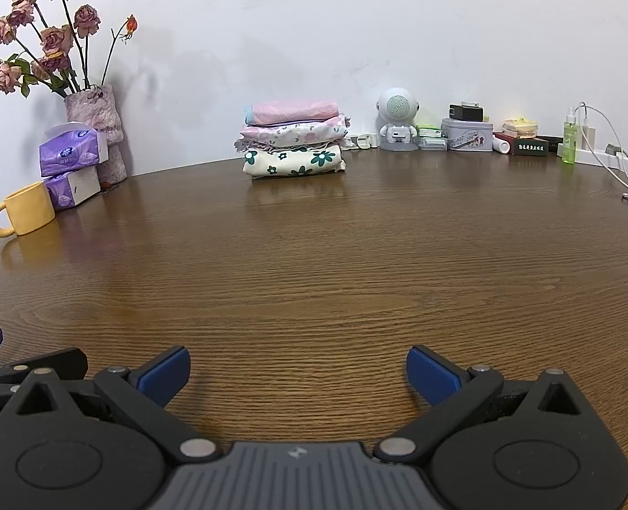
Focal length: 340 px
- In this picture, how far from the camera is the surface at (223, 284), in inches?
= 10.1
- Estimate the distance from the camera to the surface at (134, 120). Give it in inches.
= 28.0
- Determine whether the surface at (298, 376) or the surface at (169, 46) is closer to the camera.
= surface at (298, 376)
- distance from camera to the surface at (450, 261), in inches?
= 10.1
